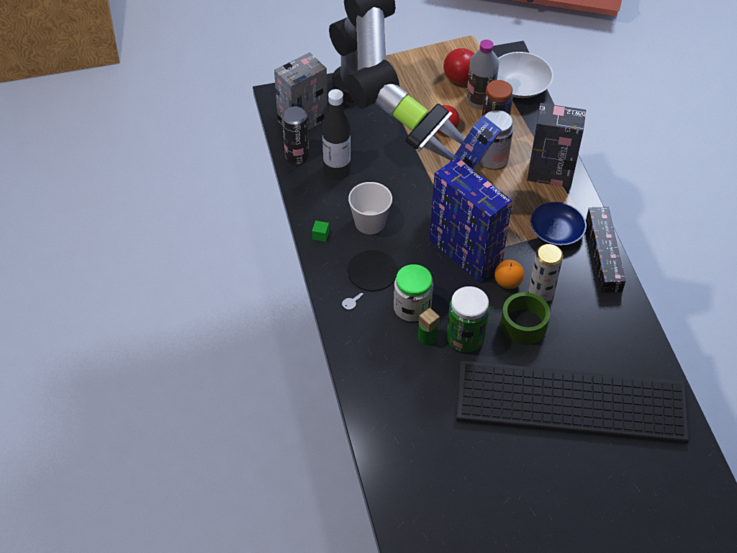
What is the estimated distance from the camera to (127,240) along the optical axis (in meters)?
3.34

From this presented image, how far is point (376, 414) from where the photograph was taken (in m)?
2.25

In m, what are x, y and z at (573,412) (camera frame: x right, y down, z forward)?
(0.388, 0.256, 2.242)

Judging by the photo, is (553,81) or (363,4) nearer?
(363,4)

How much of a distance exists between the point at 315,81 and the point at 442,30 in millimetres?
1383

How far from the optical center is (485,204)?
7.518 ft

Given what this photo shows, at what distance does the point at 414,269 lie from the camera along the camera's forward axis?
7.664ft

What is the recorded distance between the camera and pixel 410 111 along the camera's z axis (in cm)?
241.0

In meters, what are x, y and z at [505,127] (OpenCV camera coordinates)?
(0.293, -0.318, 2.539)

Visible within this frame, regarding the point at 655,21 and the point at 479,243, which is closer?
the point at 479,243

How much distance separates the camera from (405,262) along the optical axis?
2474 mm

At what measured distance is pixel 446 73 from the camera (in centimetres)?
276.0

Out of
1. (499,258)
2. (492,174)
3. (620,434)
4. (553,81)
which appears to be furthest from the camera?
(553,81)

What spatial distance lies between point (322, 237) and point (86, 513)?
3.078 ft

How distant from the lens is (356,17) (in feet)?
8.19

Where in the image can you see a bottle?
(336, 139)

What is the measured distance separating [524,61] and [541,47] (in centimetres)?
106.8

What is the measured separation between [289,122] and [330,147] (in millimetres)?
102
